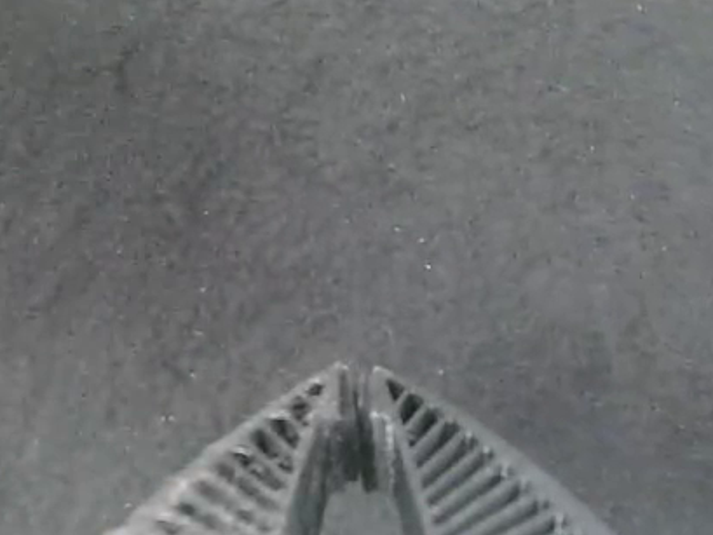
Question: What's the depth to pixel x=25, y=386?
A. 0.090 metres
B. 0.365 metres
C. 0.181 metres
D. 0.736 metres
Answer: C. 0.181 metres

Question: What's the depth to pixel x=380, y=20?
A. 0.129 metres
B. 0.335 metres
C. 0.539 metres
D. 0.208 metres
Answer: D. 0.208 metres

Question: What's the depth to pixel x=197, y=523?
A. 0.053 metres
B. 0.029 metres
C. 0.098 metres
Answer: C. 0.098 metres

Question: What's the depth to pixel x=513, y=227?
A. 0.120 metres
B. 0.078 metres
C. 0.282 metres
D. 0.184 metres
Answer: D. 0.184 metres

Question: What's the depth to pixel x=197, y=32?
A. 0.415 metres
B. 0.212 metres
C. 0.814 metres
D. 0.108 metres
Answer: B. 0.212 metres

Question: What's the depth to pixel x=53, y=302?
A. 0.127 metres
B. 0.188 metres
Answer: B. 0.188 metres

